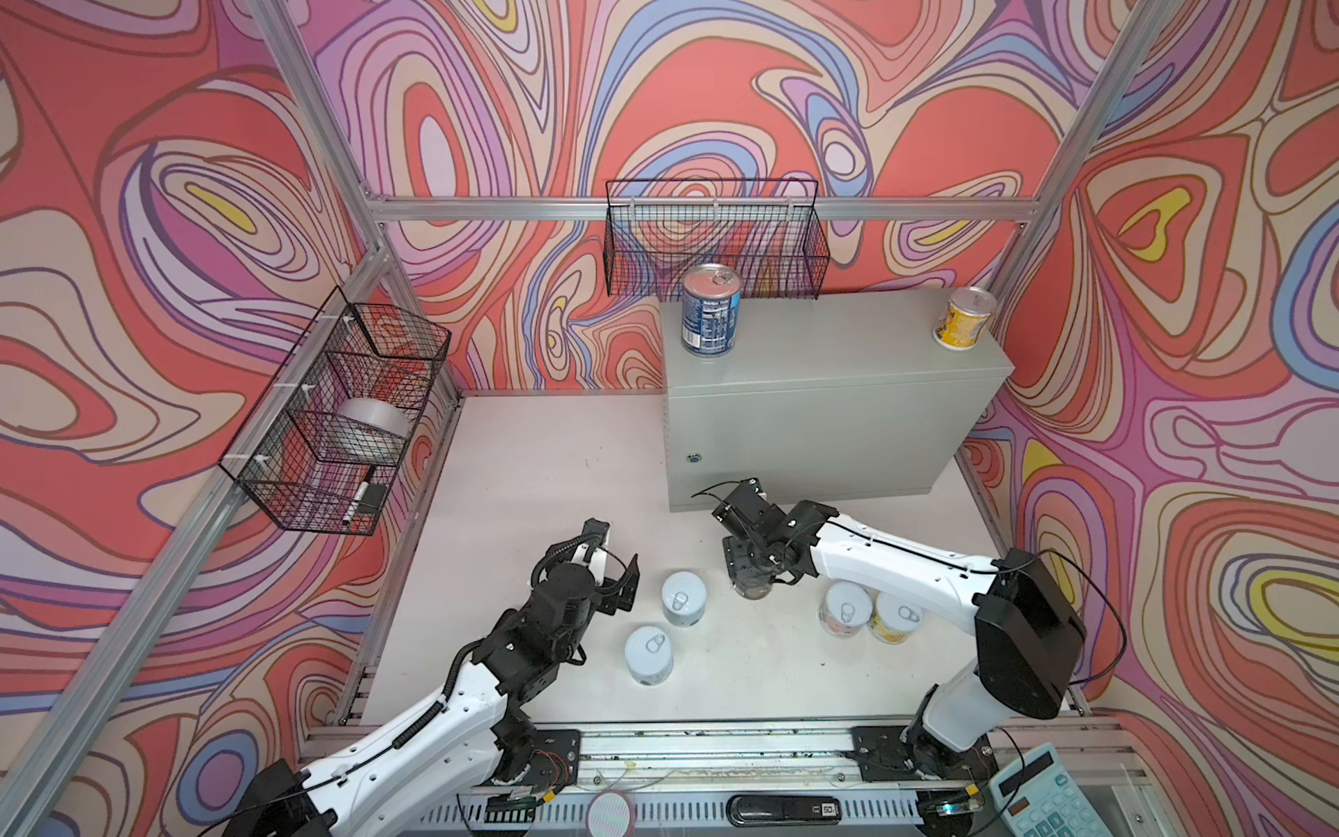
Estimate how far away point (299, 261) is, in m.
0.77
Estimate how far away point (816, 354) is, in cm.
80.9
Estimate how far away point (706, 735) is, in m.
0.78
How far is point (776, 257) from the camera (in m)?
1.04
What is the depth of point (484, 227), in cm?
97.0
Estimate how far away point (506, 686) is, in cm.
55.2
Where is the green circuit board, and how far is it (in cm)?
(501, 810), 72.1 cm
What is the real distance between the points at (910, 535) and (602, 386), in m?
0.76
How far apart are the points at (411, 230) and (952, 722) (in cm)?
116.0
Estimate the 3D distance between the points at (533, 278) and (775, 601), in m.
0.79
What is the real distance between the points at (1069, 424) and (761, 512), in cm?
60.4
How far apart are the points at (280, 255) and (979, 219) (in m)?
1.19
